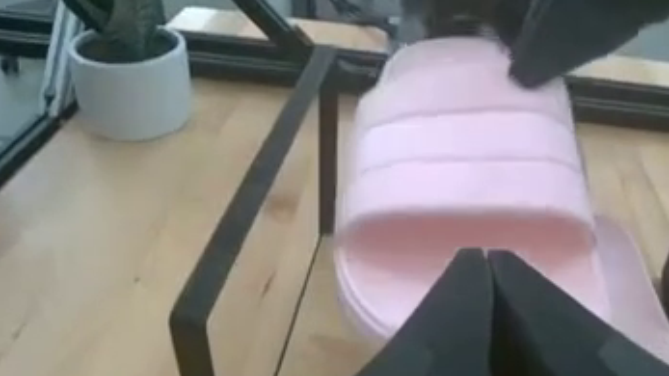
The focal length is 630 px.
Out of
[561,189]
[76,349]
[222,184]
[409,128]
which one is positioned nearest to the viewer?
[561,189]

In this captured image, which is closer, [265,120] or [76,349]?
[76,349]

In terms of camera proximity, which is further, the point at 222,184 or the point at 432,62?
the point at 222,184

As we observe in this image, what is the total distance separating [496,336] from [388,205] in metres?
0.134

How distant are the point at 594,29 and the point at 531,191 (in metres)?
0.076

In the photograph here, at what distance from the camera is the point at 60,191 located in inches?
20.23

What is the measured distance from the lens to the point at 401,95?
24.8 cm

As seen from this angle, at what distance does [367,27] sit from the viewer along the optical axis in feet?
2.585

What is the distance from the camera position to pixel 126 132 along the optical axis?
568 mm

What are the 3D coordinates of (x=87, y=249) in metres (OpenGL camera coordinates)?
(-0.169, -0.043, -0.461)

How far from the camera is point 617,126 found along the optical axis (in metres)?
0.625

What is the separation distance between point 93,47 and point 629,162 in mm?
492

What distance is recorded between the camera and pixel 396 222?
21.9cm

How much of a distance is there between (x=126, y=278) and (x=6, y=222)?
0.369 feet

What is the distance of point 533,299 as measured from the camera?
82 mm

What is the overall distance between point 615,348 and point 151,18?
515 millimetres

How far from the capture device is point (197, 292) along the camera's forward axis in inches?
7.40

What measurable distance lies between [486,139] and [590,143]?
1.379ft

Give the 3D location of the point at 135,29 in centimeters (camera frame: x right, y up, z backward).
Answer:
(-15.7, 12.7, -53.0)

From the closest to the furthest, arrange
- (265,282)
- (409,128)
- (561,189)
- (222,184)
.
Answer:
(561,189), (409,128), (265,282), (222,184)

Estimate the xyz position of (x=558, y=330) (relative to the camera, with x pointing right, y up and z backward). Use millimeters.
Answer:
(27, -17, -72)

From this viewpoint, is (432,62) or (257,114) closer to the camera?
(432,62)

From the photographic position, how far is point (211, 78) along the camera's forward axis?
672 mm
